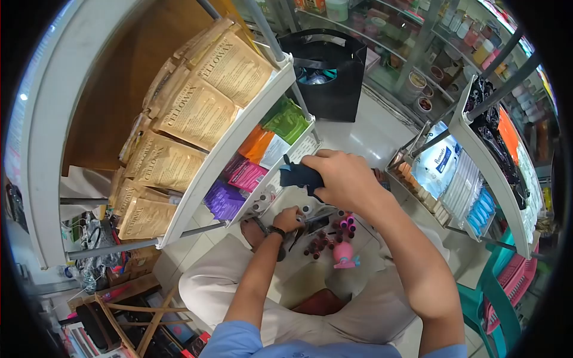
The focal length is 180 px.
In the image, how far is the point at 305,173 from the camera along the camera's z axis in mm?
260

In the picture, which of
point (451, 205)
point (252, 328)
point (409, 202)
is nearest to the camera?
point (252, 328)

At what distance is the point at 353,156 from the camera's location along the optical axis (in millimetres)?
258

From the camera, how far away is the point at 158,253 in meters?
0.991

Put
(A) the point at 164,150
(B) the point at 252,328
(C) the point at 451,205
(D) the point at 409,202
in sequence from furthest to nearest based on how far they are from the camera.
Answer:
(D) the point at 409,202 → (C) the point at 451,205 → (B) the point at 252,328 → (A) the point at 164,150

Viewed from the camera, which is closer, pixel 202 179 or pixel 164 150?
pixel 164 150

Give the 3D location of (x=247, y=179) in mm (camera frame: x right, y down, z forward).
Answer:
(-109, -6, 505)

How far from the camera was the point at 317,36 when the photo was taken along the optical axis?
29.19 inches

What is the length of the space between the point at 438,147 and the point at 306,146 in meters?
0.523

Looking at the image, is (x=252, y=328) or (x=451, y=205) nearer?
(x=252, y=328)

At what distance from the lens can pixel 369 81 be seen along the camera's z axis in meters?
0.707

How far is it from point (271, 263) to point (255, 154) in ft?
0.896

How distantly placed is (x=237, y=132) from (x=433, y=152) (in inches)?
17.41

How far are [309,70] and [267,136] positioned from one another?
0.331m

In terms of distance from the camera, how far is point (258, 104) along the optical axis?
24.9 cm

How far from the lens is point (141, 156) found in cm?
20.4

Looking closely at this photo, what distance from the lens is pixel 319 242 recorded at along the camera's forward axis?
708 millimetres

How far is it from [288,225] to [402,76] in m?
0.718

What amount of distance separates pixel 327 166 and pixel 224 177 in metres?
0.336

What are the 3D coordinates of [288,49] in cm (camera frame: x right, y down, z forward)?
(0.7, -41.9, 47.3)

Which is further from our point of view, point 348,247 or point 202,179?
point 348,247

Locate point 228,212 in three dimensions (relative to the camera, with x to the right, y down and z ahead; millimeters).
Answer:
(-157, 84, 478)

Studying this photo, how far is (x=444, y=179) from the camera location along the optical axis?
12.86 inches
